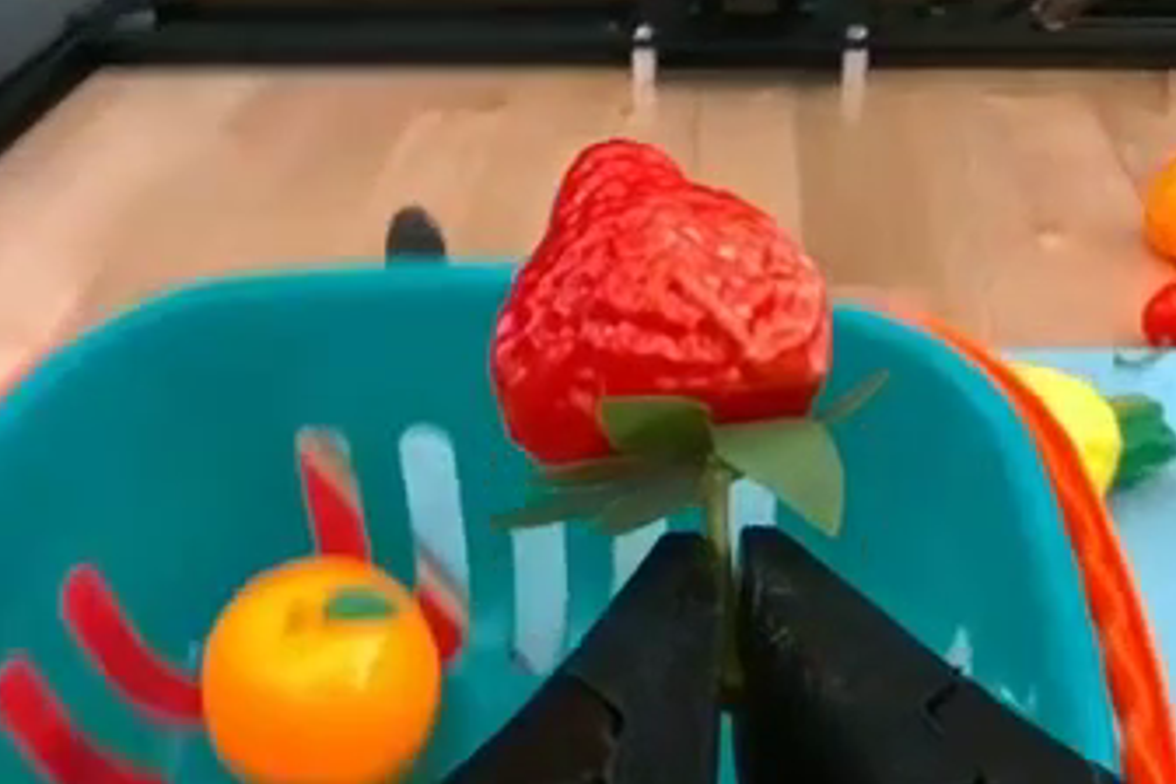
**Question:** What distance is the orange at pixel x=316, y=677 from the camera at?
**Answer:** approximately 23.9 cm

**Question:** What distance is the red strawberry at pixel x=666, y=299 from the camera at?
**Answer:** approximately 11.0 cm

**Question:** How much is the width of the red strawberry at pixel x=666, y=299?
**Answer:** approximately 3.3 cm

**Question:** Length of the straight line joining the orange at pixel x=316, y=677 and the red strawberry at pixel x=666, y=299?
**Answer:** approximately 16.1 cm

